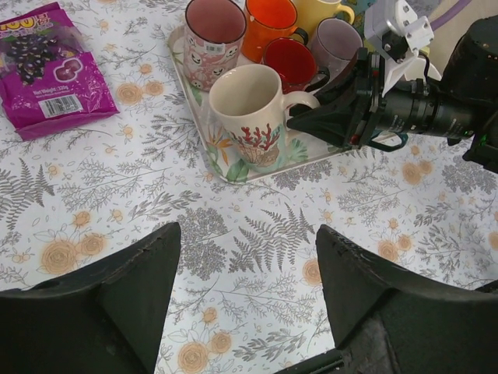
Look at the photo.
- Going by the photo, to move the mug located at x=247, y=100 to where the handle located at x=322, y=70 is, would you go right or left?
- Right.
- left or right: gripper position relative to the leaf-print tray located at x=308, y=149 in the image?
- Left.
- Would the gripper fingertips overshoot the mug given a forward move of 70 centimeters?
- Yes.
- Tell me whether the handle needs to go down or up in the image to reach the leaf-print tray located at x=308, y=149.
- Down.
